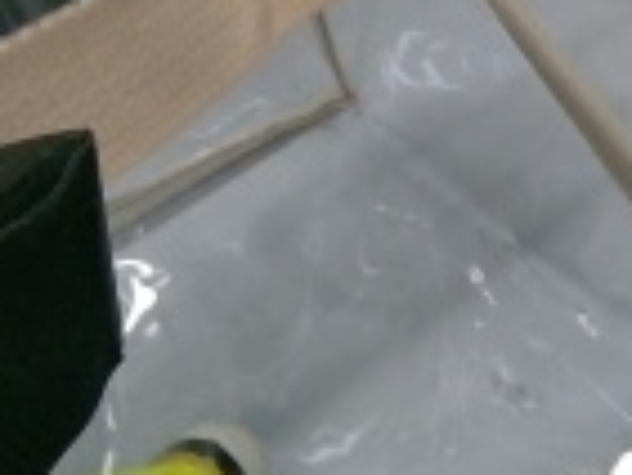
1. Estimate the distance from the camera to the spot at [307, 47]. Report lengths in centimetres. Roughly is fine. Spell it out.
Forty-one centimetres.
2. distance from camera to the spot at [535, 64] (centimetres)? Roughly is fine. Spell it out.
Seventeen centimetres.
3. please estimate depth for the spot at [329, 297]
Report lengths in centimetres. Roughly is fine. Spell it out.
Thirty-one centimetres.
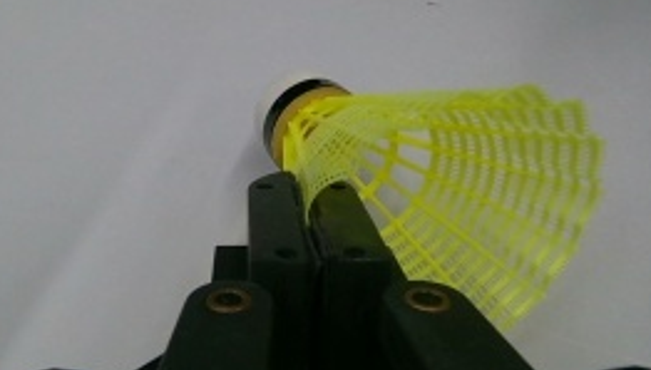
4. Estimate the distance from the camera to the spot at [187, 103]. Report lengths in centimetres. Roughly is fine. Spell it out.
Eighteen centimetres.
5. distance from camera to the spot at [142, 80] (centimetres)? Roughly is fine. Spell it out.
Nineteen centimetres.
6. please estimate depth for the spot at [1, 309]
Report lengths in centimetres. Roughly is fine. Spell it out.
Thirteen centimetres.
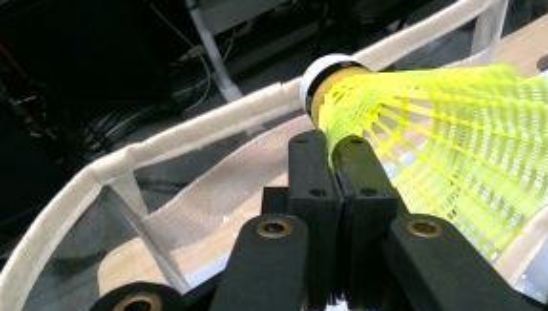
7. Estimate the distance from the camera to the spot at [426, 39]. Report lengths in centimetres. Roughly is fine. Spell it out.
Seventeen centimetres.
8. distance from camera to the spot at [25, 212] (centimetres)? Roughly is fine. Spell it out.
One hundred fifty centimetres.
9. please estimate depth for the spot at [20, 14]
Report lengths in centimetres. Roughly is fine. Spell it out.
Eighty-five centimetres.
